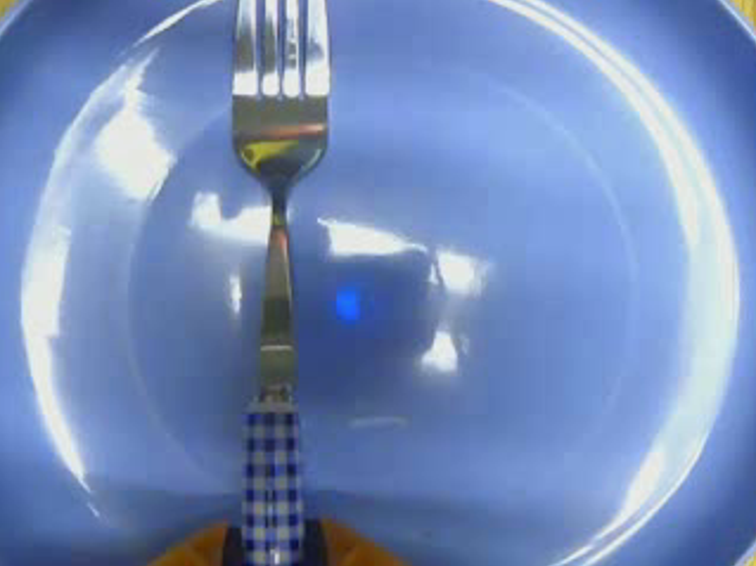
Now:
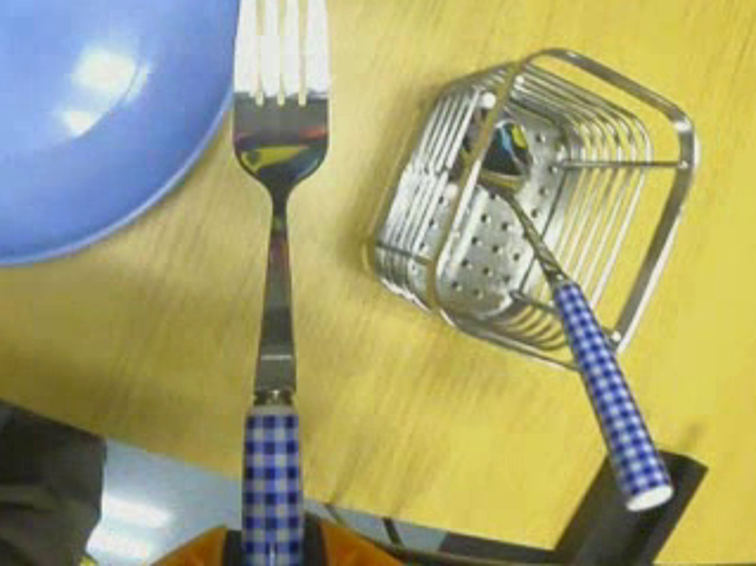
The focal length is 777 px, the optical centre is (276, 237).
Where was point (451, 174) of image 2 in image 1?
out of view
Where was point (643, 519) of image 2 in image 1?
out of view
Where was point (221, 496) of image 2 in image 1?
out of view
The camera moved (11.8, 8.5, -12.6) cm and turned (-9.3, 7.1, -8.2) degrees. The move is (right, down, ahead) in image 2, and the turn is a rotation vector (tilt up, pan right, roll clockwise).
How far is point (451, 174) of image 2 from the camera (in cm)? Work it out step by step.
Same point in image 1: out of view, so can't triangulate
Depth by eye ≈ 29.7 cm
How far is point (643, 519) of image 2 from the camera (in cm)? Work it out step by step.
Same point in image 1: out of view, so can't triangulate
Depth by eye ≈ 33.6 cm
